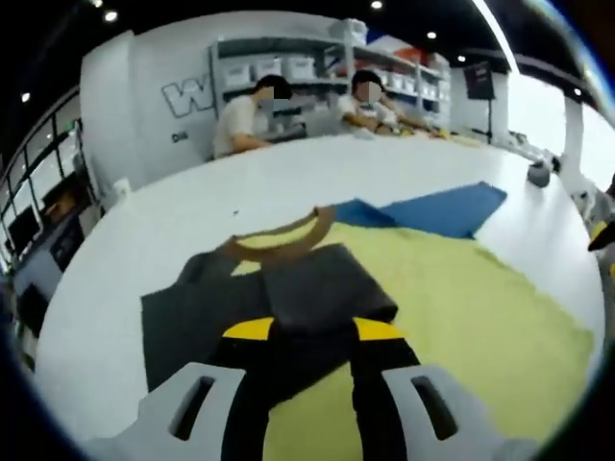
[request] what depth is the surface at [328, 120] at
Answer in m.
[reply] 1.810 m
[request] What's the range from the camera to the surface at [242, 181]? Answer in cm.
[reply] 45.4 cm
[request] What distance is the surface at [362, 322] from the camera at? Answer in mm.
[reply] 101 mm
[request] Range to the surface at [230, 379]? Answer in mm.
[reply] 53 mm
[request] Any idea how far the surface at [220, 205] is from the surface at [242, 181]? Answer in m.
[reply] 0.122 m
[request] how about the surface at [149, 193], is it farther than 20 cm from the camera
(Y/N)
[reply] Y
